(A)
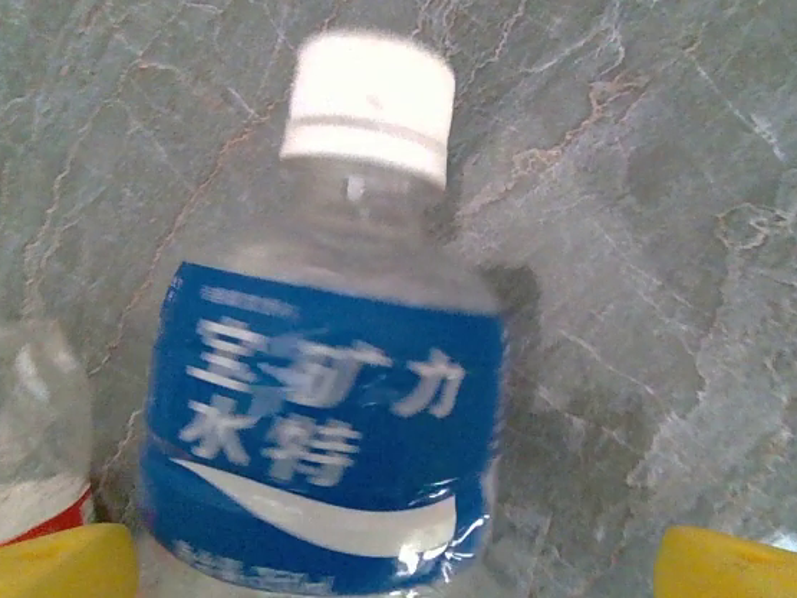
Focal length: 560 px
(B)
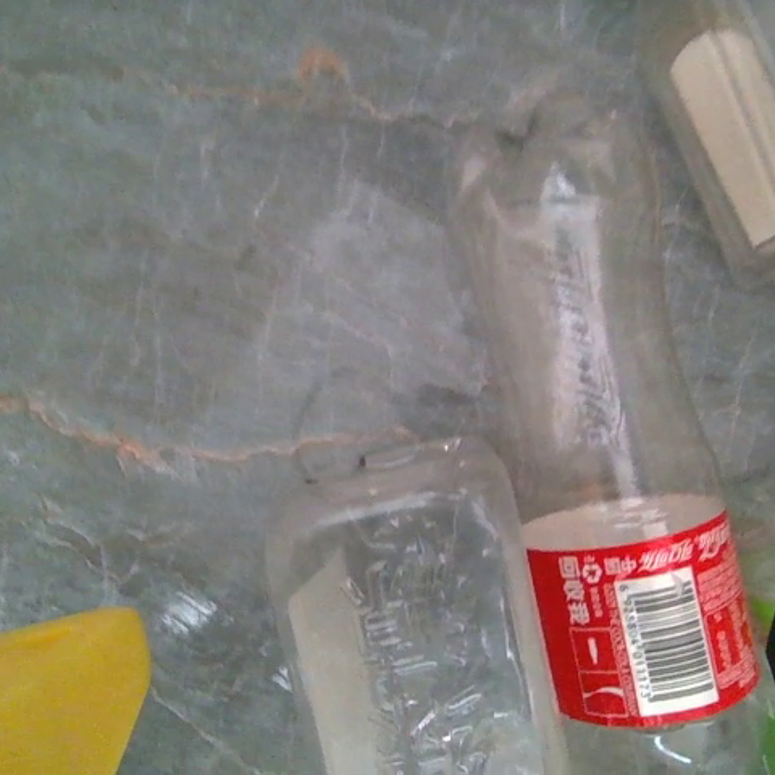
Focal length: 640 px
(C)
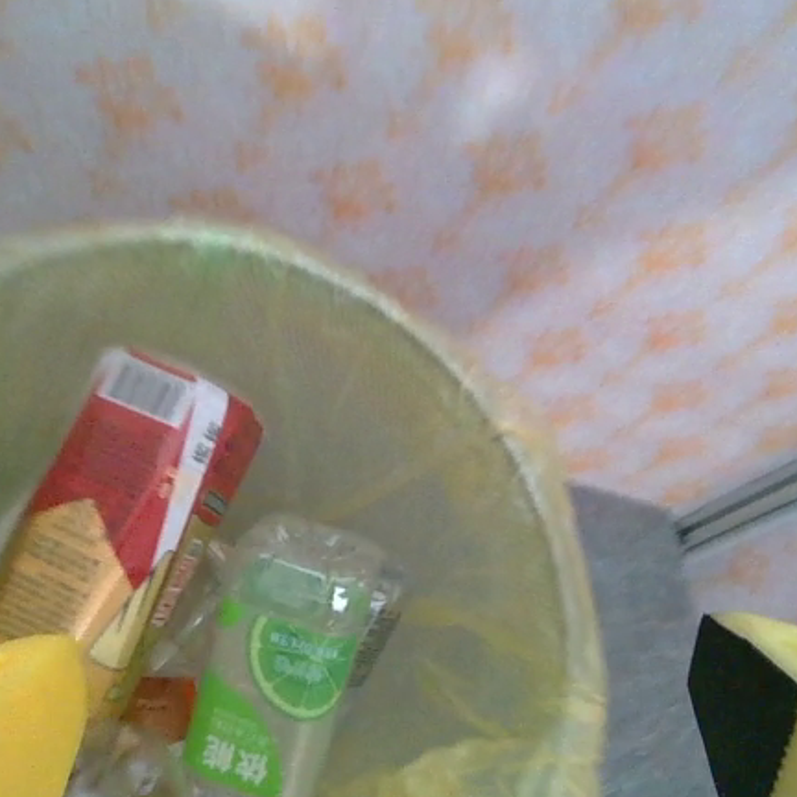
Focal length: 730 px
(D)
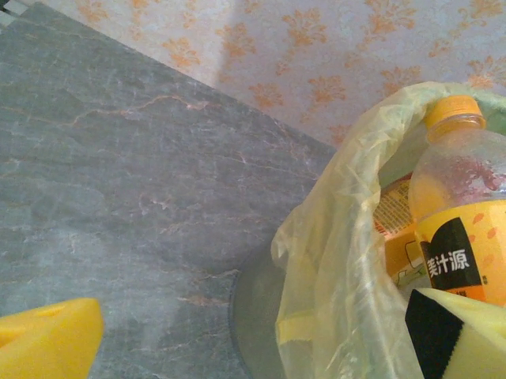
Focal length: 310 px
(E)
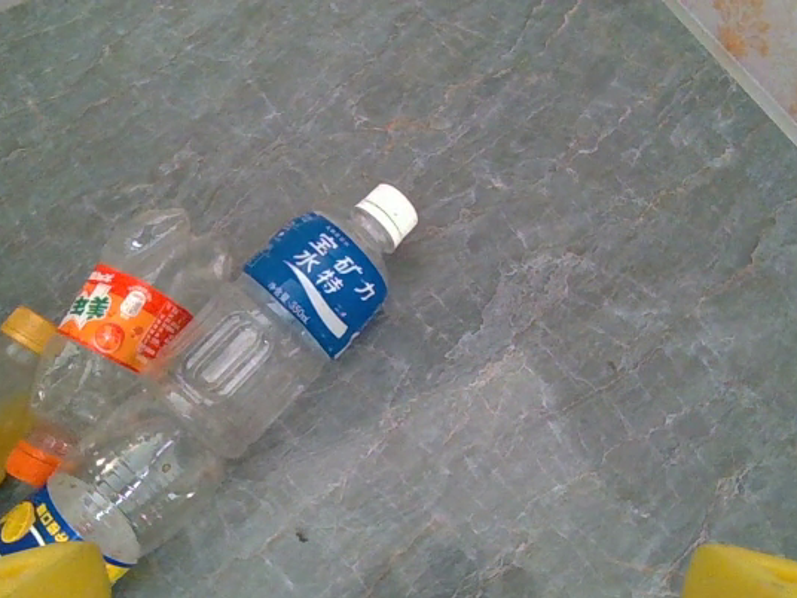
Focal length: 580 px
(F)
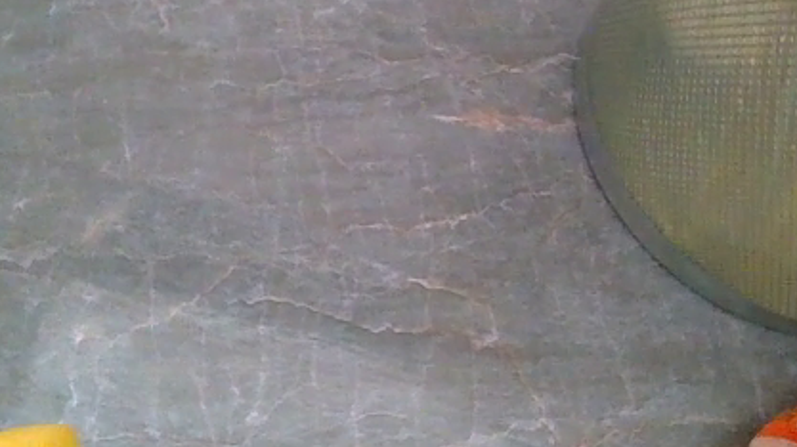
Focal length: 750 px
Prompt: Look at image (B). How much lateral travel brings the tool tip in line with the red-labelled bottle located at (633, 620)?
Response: 4.4 centimetres to the right

